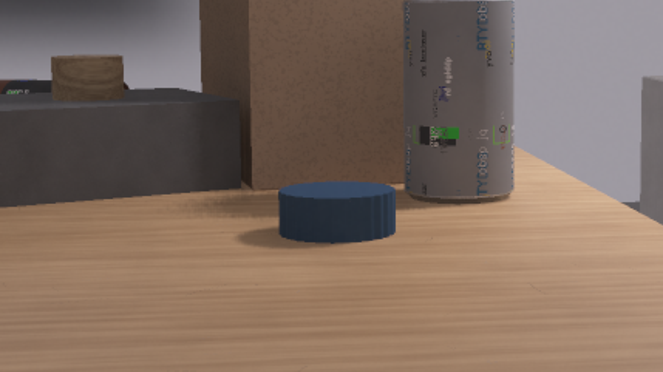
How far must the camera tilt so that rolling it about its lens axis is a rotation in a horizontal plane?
82°.
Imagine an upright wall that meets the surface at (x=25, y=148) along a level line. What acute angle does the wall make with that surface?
0°.
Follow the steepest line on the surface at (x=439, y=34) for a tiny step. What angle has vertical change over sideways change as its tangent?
90°.
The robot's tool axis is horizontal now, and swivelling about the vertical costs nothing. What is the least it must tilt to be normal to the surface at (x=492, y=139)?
0°.
